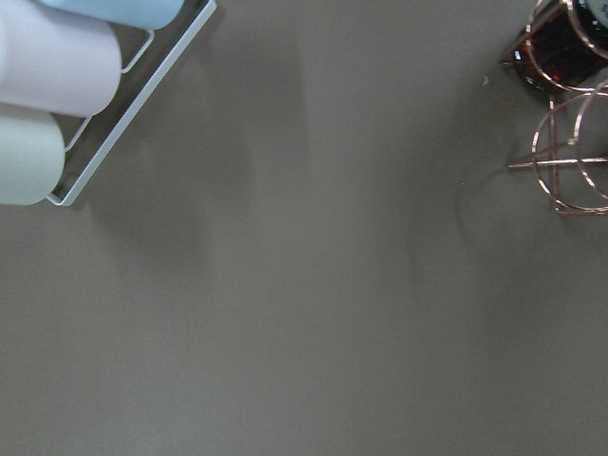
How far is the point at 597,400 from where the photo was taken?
378 mm

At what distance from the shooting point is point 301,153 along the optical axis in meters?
0.393

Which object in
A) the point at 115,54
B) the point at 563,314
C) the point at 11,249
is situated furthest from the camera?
the point at 11,249

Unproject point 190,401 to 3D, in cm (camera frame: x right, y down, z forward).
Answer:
(-10.3, 15.5, 40.1)

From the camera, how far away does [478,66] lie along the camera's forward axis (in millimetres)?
383

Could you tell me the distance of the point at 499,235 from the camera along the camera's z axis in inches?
15.07

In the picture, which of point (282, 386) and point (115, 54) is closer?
point (115, 54)

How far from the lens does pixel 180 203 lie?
401 millimetres

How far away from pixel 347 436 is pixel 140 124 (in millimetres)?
337

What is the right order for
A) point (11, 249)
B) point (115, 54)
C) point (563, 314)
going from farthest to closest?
point (11, 249) > point (563, 314) > point (115, 54)

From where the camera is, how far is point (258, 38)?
0.395 metres

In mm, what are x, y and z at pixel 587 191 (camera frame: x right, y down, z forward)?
(243, -34, 378)

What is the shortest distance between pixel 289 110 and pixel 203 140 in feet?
0.268

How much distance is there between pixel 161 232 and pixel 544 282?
1.117ft

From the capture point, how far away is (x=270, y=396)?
0.397 meters

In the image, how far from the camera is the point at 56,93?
0.285 metres

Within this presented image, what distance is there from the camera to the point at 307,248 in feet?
1.292

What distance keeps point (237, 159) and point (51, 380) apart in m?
0.269

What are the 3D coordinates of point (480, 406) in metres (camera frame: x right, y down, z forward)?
(0.153, 0.153, 0.385)

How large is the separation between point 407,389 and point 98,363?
0.923ft

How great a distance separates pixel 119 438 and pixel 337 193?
0.301m

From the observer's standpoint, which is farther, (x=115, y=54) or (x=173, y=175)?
(x=173, y=175)
